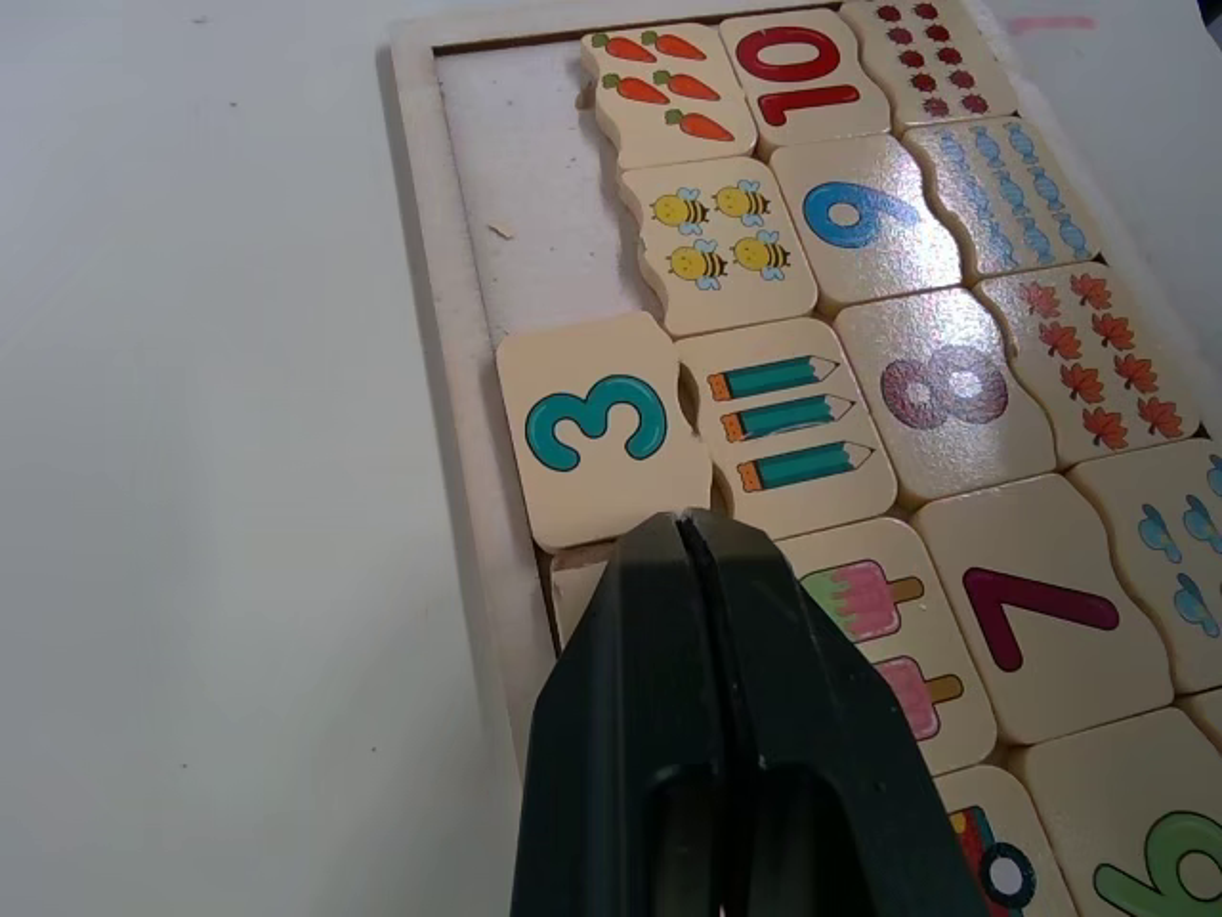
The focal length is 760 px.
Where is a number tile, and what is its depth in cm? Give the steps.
Location: (1066, 654)
Edges: (997, 488), (1095, 722)
Apparent size = √((1095 - 997)² + (722 - 488)²) = 254 px
Actual size ≈ 3.5 cm
Distance = focal length · actual size / apparent size = 760 · 3.5 / 254 = 10.5 cm
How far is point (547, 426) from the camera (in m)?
0.115
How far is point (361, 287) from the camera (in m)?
0.131
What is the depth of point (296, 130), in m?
0.145
